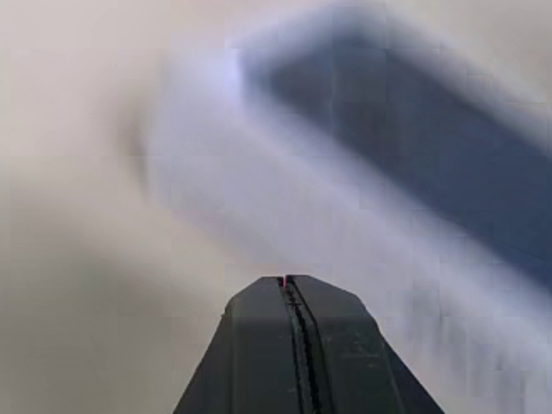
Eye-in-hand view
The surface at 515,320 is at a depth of 13 cm.
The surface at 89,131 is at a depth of 16 cm.
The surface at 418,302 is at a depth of 13 cm.
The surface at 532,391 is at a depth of 13 cm.
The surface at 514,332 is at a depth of 13 cm.
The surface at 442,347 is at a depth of 13 cm.
